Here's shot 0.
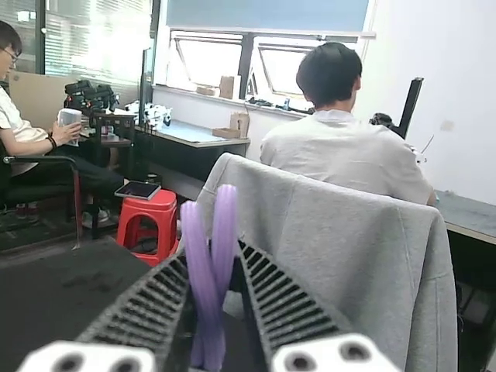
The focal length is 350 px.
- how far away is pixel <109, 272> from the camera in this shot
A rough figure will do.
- Its depth is about 0.7 m.
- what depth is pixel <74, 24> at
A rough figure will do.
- The camera is 2.6 m from pixel <74, 24>.
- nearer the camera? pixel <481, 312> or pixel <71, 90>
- That's pixel <481, 312>.
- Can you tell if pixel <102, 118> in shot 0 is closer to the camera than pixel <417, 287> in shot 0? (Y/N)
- N
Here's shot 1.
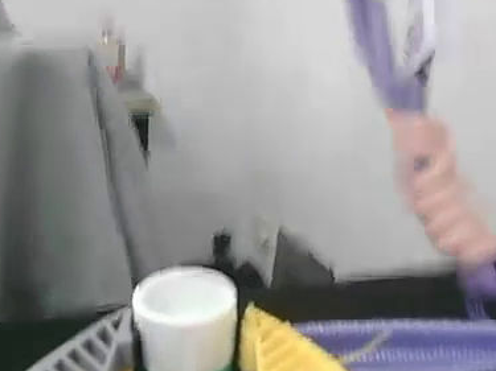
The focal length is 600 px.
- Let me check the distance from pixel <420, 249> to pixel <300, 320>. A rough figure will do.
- Best guess: 0.8 m.
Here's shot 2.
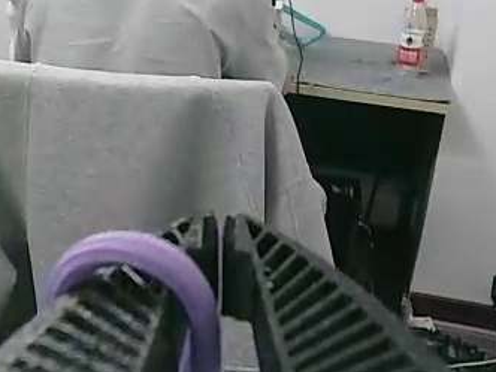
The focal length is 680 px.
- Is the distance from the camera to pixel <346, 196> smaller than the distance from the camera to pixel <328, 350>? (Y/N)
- N
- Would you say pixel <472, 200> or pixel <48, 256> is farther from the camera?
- Pixel <472, 200> is more distant.
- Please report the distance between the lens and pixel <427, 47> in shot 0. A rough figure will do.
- The depth is 1.8 m.
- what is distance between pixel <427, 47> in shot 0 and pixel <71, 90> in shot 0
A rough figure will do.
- ~1.9 m
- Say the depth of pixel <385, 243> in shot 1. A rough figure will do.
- Approximately 1.3 m.
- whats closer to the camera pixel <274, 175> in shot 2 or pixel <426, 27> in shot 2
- It looks like pixel <274, 175> in shot 2 is nearer.
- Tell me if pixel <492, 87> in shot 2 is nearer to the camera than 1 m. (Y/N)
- N
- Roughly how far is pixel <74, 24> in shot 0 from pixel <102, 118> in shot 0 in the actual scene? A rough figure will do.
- I'd say 1.2 m.
